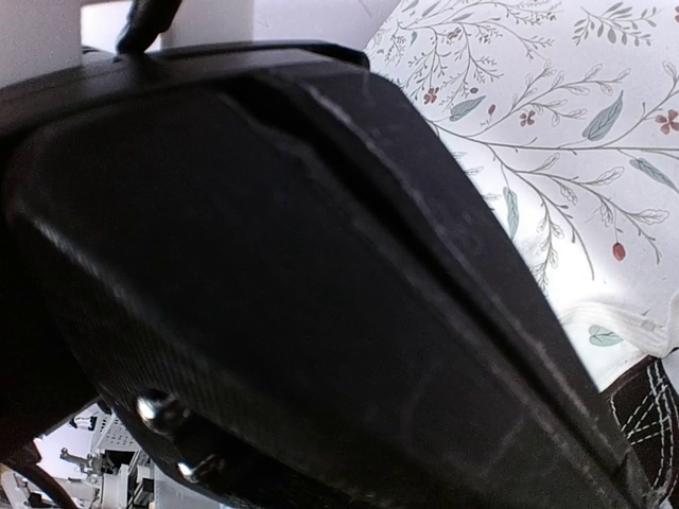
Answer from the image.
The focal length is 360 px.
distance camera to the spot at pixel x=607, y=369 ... 110 mm
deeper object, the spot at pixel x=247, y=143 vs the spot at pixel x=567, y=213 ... the spot at pixel x=567, y=213
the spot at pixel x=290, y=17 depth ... 463 mm
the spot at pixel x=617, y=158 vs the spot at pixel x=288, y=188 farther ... the spot at pixel x=617, y=158
